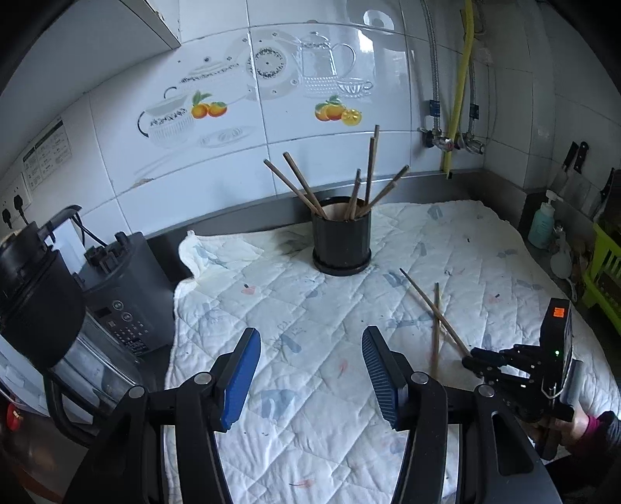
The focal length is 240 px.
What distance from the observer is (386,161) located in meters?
0.493

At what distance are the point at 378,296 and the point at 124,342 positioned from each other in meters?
0.434

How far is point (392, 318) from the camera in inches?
13.61

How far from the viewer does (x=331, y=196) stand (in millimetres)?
482

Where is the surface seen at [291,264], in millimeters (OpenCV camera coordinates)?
(-38, -9, 468)

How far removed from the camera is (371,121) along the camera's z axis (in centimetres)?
42.6

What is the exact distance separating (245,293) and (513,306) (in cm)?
49.4

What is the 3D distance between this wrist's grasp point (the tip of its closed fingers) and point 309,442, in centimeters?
18.4

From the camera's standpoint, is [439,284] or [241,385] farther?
[439,284]

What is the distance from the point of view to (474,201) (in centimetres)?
58.4

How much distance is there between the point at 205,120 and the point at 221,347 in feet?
1.281

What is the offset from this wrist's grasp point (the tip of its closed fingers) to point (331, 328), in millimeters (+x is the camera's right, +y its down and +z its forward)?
(31, 52, 214)

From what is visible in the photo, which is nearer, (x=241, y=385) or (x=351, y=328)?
(x=241, y=385)

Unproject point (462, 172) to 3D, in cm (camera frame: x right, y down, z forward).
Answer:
(42.9, -27.6, 54.0)

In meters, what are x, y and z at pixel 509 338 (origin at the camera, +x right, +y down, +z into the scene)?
(0.313, 0.110, 0.269)

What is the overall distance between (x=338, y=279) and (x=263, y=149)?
0.283 metres

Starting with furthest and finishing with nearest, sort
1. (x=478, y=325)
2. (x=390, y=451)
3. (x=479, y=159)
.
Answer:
(x=479, y=159)
(x=478, y=325)
(x=390, y=451)

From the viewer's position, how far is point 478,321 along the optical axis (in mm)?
308

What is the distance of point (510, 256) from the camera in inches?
16.20

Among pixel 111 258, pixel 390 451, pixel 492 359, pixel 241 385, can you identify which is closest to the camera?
pixel 241 385

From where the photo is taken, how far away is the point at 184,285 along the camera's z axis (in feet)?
1.395

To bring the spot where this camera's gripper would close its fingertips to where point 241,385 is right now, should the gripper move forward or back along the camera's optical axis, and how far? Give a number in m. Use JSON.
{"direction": "back", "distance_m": 0.046}

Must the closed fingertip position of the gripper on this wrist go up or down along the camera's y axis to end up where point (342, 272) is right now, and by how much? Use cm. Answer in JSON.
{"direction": "up", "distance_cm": 2.9}

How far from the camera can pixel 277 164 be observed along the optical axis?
1.429 ft

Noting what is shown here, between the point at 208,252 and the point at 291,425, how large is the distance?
0.361m

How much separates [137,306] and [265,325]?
20.3 centimetres

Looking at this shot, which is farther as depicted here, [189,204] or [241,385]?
[189,204]
